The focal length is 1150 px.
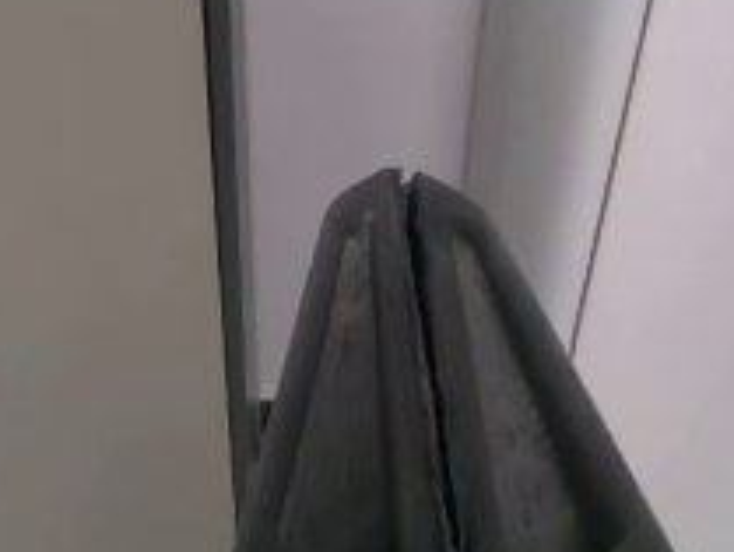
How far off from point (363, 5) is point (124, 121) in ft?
1.10

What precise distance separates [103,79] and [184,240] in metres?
0.10

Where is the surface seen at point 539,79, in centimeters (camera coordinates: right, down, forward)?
(9.2, -10.8, 64.3)

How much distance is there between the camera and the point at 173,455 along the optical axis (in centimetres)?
66.5

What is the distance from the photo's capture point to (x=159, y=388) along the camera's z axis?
24.53 inches

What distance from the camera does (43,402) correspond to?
627 mm

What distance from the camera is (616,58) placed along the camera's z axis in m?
0.51

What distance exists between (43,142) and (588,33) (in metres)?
0.25

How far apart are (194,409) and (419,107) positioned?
0.33 meters

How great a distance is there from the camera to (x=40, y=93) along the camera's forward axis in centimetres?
48.8

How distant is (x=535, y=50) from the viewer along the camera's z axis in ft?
2.10

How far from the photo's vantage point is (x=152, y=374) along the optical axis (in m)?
0.61

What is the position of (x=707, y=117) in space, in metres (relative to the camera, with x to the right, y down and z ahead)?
(0.150, -0.070, 0.525)

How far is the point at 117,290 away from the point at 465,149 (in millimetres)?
392

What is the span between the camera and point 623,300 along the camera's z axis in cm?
60.1

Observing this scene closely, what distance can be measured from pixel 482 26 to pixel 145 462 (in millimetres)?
366

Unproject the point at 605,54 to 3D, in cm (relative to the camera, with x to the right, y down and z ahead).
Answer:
(10.2, -9.7, 51.2)

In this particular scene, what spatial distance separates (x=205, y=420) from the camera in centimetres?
64.2
